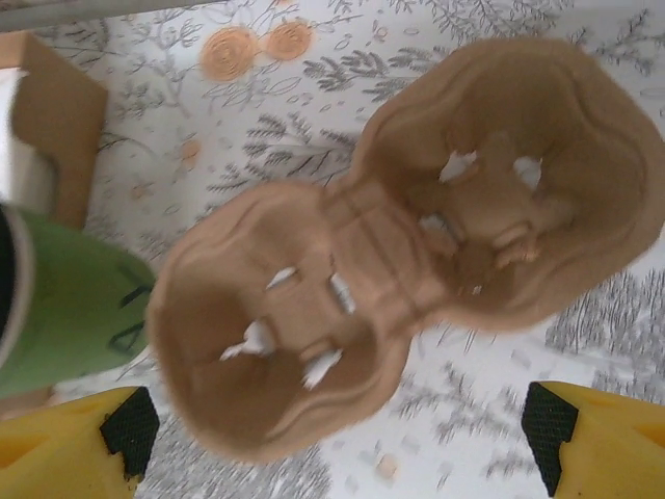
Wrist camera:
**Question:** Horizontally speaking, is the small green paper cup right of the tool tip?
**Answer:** no

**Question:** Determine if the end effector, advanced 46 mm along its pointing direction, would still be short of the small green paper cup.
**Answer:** yes

